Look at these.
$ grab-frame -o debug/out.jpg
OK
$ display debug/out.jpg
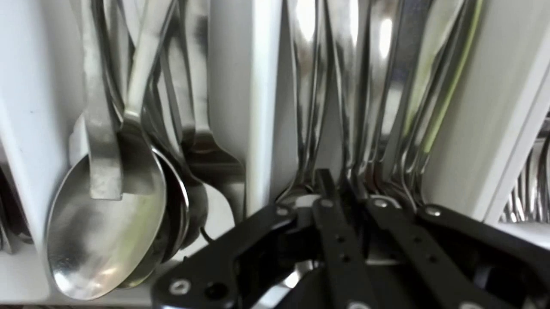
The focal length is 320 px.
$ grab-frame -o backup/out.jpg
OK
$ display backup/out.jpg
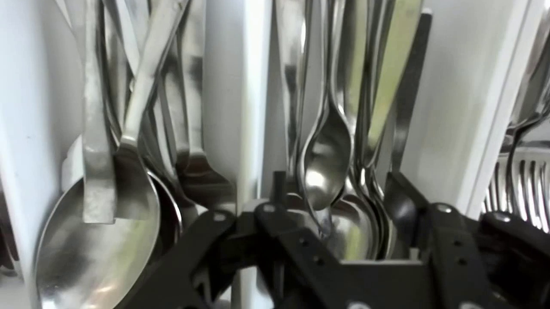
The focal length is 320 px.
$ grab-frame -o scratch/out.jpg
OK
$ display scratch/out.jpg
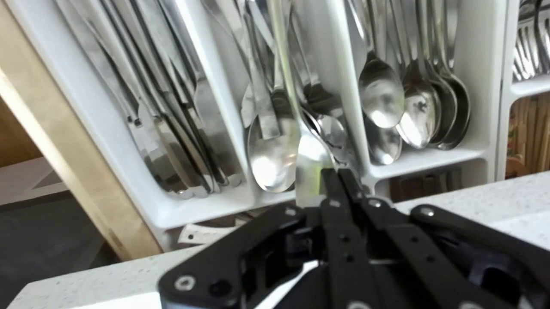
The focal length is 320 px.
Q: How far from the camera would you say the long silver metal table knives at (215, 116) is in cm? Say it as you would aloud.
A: thirty-one centimetres
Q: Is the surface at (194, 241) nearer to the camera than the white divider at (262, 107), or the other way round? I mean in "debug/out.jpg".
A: the white divider at (262, 107)
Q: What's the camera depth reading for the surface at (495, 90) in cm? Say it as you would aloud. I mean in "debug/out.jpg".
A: fifteen centimetres
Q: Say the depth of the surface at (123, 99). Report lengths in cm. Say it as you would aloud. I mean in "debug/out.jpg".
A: sixteen centimetres
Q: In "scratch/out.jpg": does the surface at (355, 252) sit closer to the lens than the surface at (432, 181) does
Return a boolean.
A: true
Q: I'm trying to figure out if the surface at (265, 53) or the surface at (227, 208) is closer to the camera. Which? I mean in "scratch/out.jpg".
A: the surface at (265, 53)
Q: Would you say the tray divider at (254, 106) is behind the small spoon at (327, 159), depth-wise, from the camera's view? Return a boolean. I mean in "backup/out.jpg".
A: false
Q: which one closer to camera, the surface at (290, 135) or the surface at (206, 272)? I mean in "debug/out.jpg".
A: the surface at (206, 272)
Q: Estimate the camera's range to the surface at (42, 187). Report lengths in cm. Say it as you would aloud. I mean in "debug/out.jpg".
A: seventeen centimetres
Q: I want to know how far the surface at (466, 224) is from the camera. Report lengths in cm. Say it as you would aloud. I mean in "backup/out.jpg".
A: twelve centimetres
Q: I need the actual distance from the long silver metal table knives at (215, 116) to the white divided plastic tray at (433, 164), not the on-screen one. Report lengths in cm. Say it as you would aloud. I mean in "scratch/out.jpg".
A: twenty-three centimetres
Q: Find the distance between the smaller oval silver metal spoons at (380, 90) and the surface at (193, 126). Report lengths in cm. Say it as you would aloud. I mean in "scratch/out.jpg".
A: nineteen centimetres
